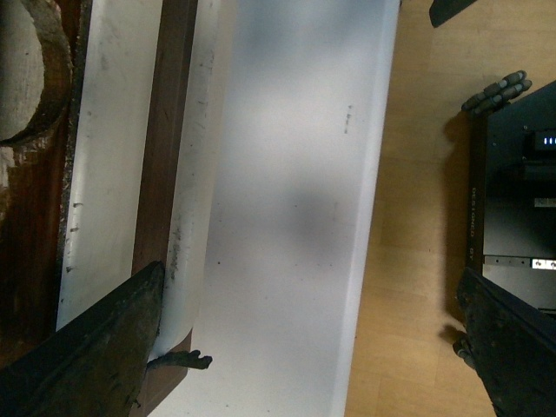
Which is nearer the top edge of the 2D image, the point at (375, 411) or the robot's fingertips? the robot's fingertips
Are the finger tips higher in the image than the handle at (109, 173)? no
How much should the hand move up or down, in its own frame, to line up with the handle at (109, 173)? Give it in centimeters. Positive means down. -2.7
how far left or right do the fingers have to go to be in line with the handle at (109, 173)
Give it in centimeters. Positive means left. 5.9
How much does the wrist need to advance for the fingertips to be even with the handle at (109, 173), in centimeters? 1.4
